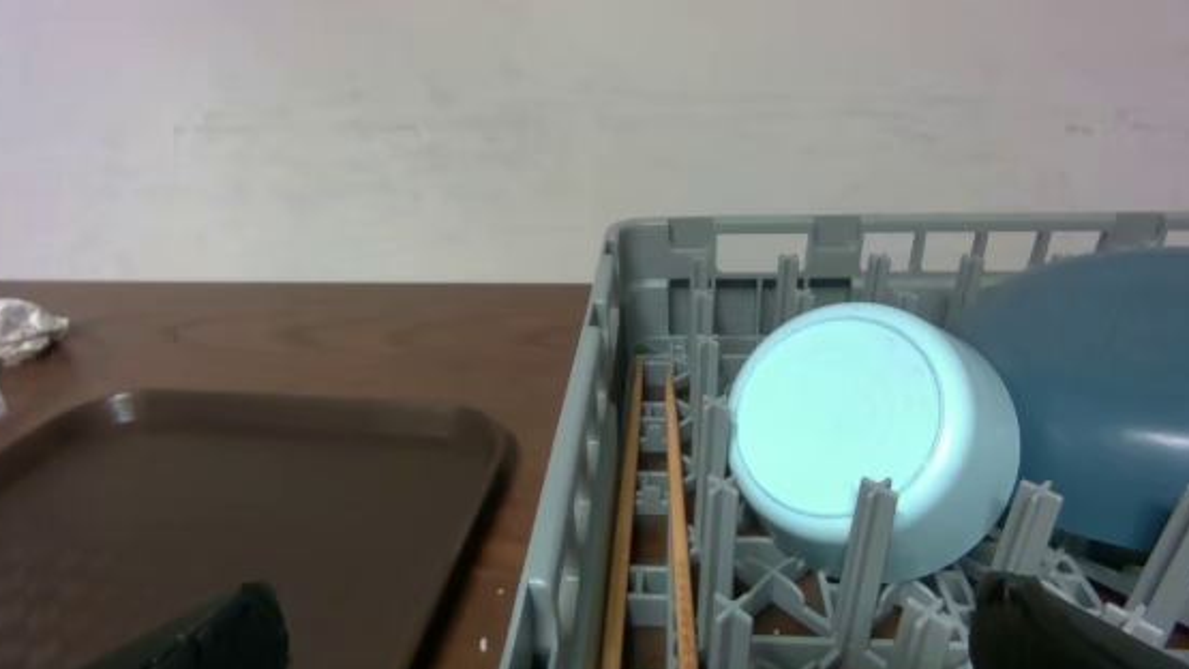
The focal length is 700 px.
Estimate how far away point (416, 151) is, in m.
0.584
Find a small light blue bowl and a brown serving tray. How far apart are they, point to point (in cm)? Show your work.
Small light blue bowl: at (868, 397), depth ≈ 26.5 cm
Brown serving tray: at (174, 494), depth ≈ 38.6 cm
Difference in the image plane ≈ 34.7 cm
Depth difference = 38.6 - 26.5 = 12.1 cm
Straight-line distance = √(difference in the image plane² + depth difference²) = √(34.7² + 12.1²) = 36.7 cm
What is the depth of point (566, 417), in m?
0.262
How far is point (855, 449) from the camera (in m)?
0.261
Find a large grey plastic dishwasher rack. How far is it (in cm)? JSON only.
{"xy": [678, 311], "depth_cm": 48.4}
